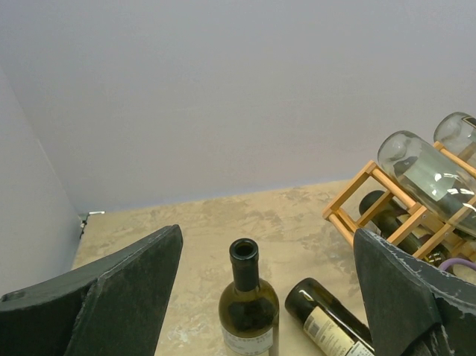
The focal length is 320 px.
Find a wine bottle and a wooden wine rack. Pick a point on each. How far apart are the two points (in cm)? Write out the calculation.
Wine bottle: at (249, 301), depth ≈ 36.2 cm
Wooden wine rack: at (422, 219), depth ≈ 45.6 cm
Difference across the image ≈ 25.0 cm
Depth difference = 45.6 - 36.2 = 9.4 cm
Total distance = sqrt(difference across the image^2 + depth difference^2) = sqrt(25.0^2 + 9.4^2) = 26.7 cm
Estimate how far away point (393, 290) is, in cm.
9.6
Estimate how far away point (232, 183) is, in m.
0.82
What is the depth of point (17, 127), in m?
0.59
